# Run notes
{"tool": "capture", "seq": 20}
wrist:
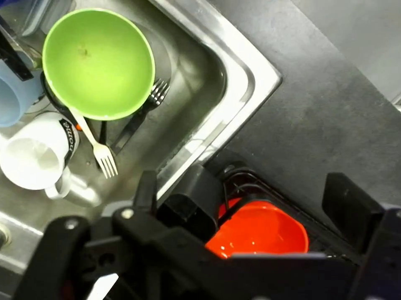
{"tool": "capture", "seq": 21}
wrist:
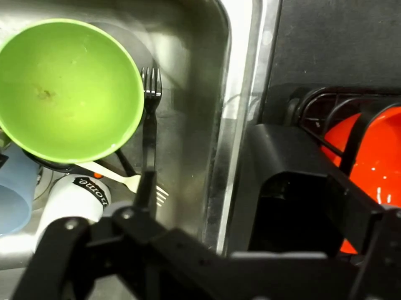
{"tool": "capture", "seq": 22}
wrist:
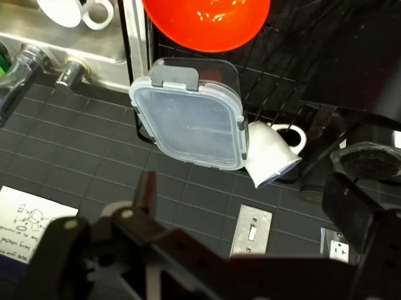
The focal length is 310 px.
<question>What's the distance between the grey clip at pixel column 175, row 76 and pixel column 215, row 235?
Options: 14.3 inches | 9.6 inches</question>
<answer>14.3 inches</answer>
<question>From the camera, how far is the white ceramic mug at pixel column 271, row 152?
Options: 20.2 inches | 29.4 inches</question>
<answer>20.2 inches</answer>
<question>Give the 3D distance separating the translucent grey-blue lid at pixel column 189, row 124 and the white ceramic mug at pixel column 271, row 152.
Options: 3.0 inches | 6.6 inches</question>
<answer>6.6 inches</answer>
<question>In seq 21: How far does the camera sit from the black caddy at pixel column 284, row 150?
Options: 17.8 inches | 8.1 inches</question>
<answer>8.1 inches</answer>
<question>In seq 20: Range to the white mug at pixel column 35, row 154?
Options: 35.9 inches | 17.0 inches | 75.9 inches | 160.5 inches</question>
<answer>17.0 inches</answer>
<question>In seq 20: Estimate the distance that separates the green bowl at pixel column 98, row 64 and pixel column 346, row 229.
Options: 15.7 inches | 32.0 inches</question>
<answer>15.7 inches</answer>
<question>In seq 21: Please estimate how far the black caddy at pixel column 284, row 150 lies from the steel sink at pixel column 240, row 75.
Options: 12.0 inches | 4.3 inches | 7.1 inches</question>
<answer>4.3 inches</answer>
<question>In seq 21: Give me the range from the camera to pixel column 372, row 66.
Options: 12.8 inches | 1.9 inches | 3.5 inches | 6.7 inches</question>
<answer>12.8 inches</answer>
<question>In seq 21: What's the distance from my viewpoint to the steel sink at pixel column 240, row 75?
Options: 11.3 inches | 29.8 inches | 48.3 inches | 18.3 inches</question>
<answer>11.3 inches</answer>
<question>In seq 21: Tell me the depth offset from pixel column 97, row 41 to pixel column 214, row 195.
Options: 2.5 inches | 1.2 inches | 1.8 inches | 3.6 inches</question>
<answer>1.8 inches</answer>
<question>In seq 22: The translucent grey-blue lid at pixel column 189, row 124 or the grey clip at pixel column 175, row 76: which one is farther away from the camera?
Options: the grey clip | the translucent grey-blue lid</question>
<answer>the translucent grey-blue lid</answer>
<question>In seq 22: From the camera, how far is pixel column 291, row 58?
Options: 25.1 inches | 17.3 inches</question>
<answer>17.3 inches</answer>
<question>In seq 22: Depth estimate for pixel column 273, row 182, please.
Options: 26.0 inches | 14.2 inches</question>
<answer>26.0 inches</answer>
